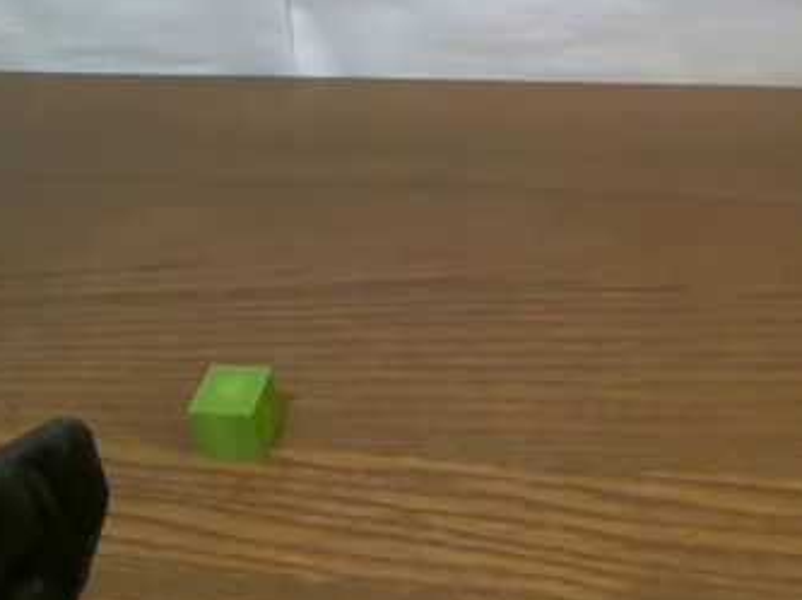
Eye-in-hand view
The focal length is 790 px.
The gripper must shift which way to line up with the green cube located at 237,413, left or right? left
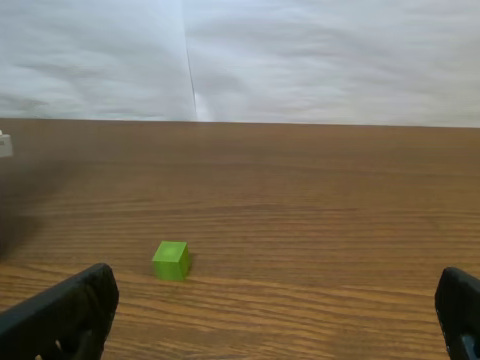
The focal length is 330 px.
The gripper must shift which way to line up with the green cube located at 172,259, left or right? left
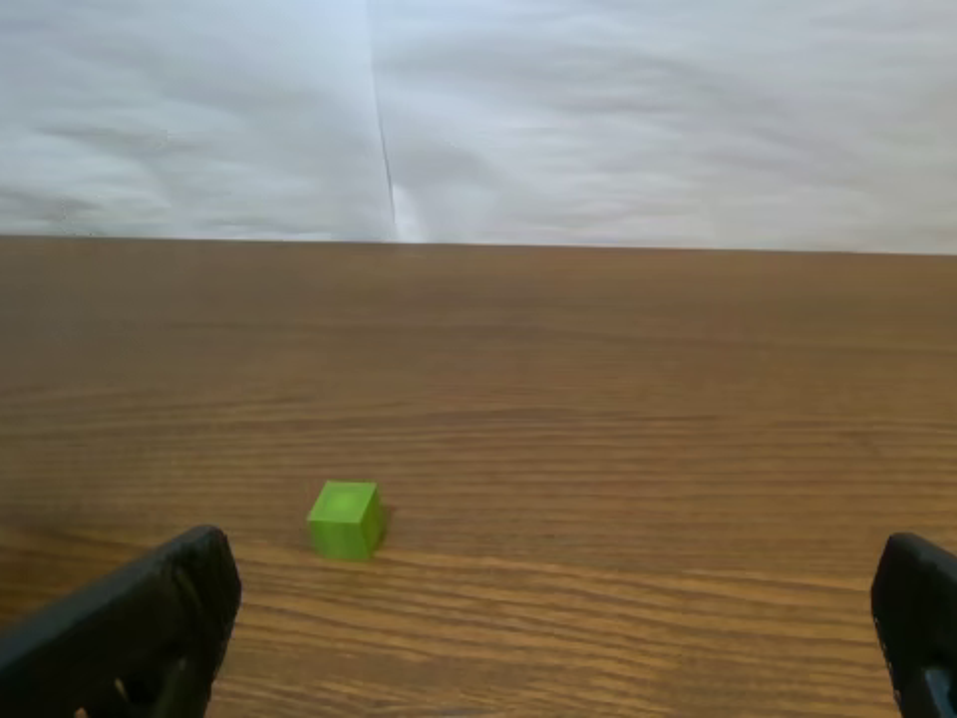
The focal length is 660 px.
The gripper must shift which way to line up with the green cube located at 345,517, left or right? left
